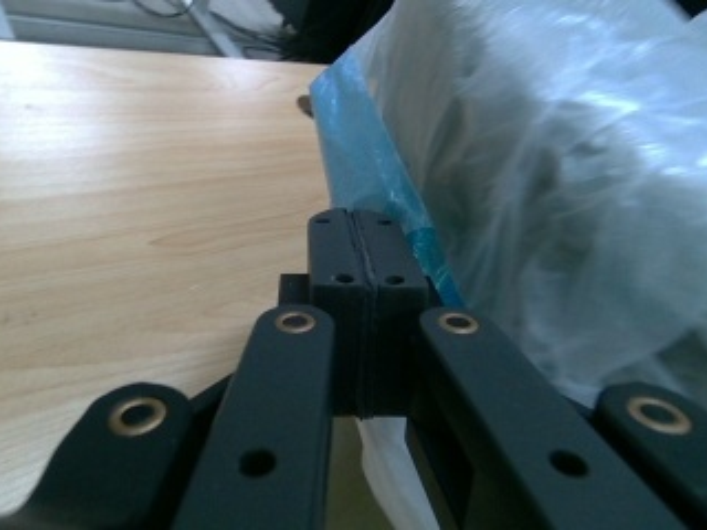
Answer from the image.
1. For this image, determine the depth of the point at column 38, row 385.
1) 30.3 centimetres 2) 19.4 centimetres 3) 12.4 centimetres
2
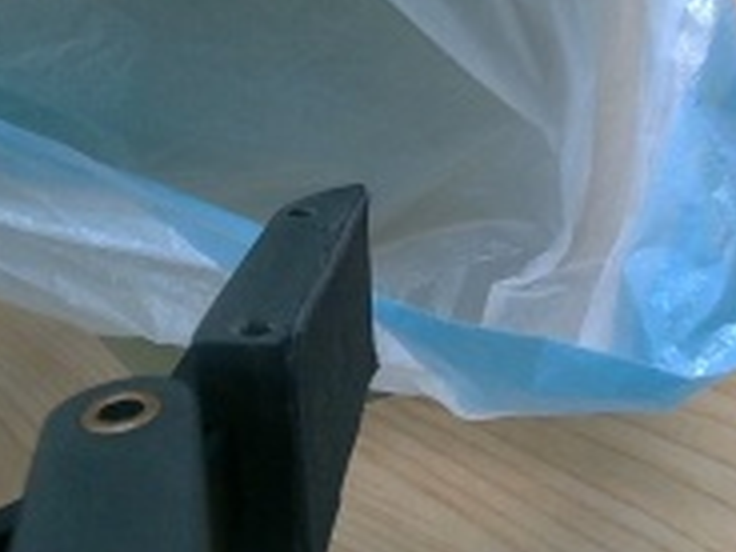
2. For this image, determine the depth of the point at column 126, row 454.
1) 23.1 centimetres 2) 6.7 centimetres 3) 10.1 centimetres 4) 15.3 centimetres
2
